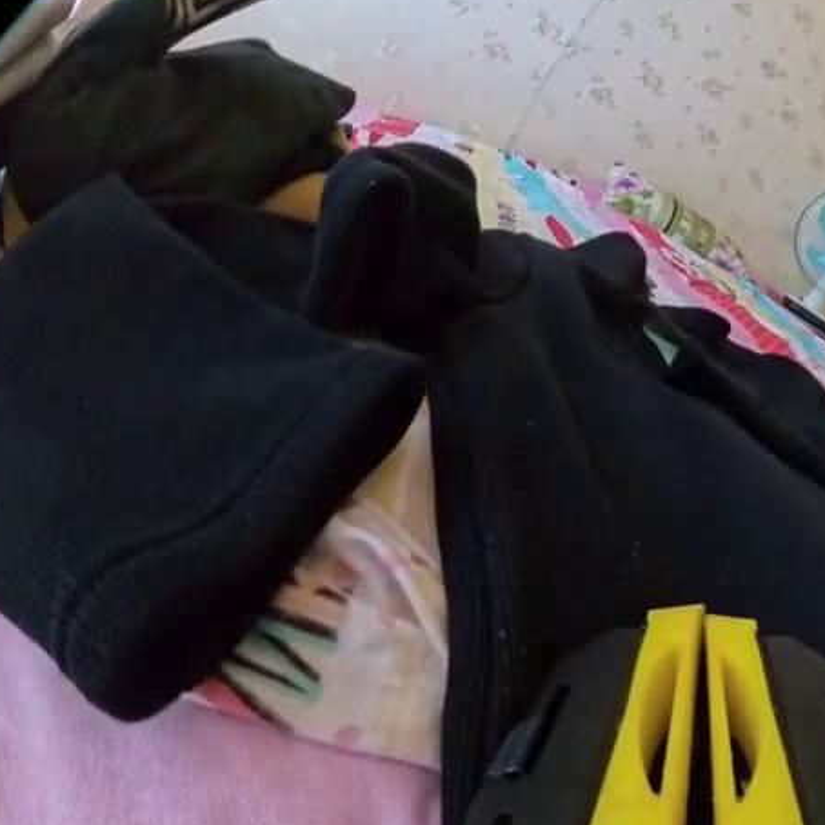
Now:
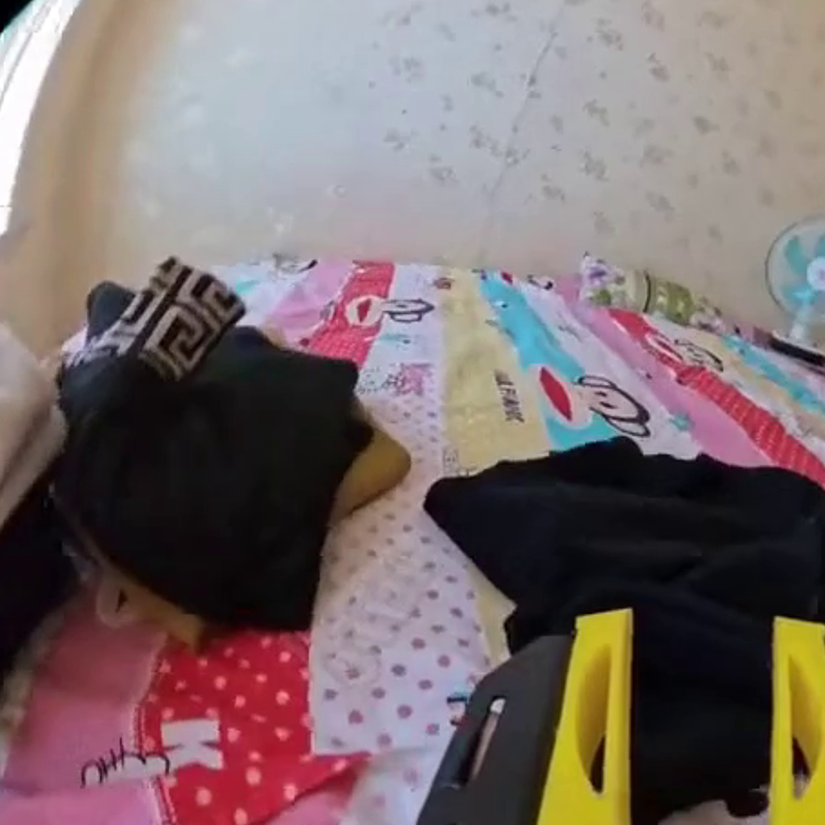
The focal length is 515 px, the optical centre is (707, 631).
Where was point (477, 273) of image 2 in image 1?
[501, 152]
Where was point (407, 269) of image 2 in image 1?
[431, 130]
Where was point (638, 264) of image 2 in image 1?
[669, 187]
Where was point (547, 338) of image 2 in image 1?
[560, 208]
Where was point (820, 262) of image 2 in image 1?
out of view
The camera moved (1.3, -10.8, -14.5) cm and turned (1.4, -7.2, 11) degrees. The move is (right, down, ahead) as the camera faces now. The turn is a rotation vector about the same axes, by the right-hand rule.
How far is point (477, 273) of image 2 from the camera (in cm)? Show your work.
In image 1: (501, 152)
Lens distortion: too large to triangulate
Depth: about 125.5 cm
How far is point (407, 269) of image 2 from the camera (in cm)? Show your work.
In image 1: (431, 130)
Lens distortion: too large to triangulate
Depth: about 111.6 cm
